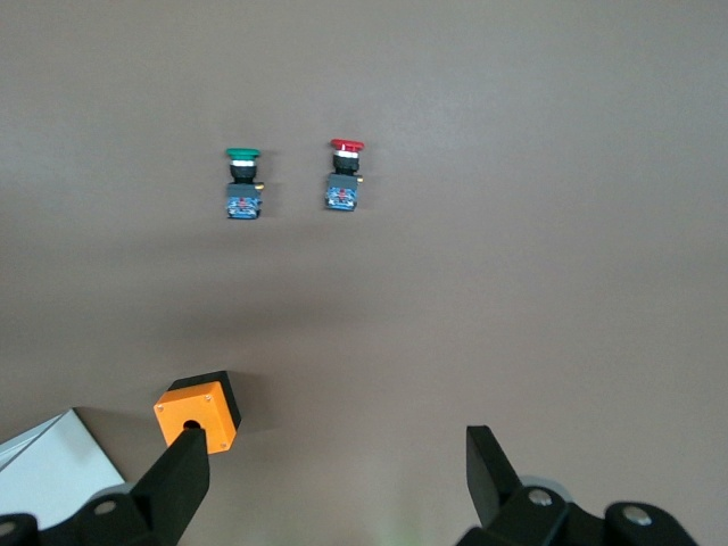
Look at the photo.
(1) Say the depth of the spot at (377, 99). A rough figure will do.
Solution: ~50 cm.
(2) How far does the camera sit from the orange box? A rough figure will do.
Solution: ~52 cm.
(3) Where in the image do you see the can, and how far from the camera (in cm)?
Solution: Can't see any can.
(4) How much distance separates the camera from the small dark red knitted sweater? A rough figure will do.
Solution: Small dark red knitted sweater not found.
